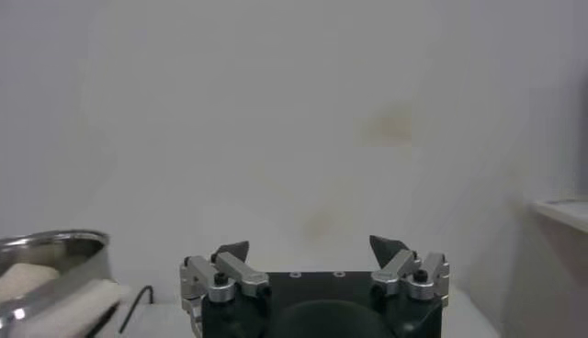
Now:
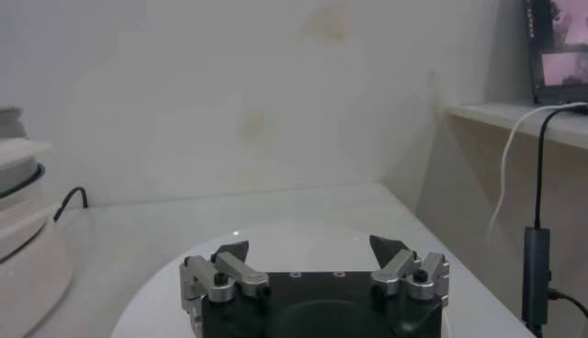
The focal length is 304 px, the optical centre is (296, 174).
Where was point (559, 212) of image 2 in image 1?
out of view
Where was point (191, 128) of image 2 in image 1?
[254, 229]
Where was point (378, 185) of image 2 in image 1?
[455, 292]
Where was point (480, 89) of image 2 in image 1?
[572, 184]
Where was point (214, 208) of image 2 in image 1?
hidden
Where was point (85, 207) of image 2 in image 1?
[151, 303]
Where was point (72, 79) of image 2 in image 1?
[151, 186]
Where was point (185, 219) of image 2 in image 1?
hidden
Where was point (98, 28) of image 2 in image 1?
[177, 143]
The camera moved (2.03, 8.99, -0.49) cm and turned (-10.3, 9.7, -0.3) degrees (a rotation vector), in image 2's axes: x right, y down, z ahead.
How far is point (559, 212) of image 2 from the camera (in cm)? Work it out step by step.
Match in image 1: out of view, so can't triangulate
Estimated depth ≈ 67.1 cm
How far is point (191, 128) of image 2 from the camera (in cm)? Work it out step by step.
Match in image 1: (254, 229)
Lens distortion: small
With the camera's turn undone = (254, 229) rotated by (10.3, -9.7, 0.3) degrees = (201, 174)
Disparity in y = 174 - 128 = 46 px
Pixels from centre = 174 - 174 = 0 px
Depth = (focal length × move down - pixels from centre × move ahead) / disparity = (304 × 8.99 - 0 × (-0.49)) / 46 = (2732.96 - 0) / 46 = 2732.96 / 46 = 59.4 cm
